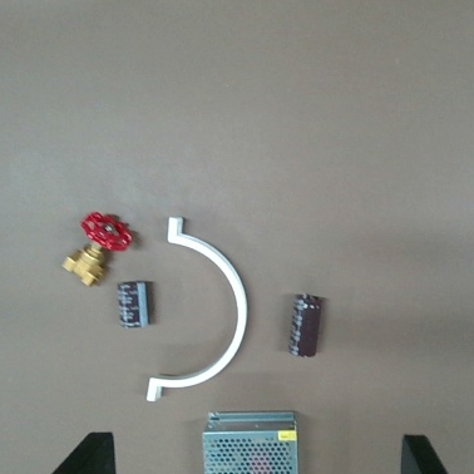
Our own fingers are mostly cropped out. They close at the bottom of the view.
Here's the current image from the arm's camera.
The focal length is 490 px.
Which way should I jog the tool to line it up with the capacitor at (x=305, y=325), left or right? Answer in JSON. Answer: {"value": "right"}
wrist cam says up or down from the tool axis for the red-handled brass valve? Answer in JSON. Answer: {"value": "up"}
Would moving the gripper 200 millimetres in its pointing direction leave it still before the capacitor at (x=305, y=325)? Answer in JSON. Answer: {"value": true}
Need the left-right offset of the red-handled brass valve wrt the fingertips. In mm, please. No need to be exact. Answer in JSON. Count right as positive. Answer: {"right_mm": -168}
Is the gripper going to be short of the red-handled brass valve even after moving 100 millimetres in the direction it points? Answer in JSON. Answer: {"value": true}
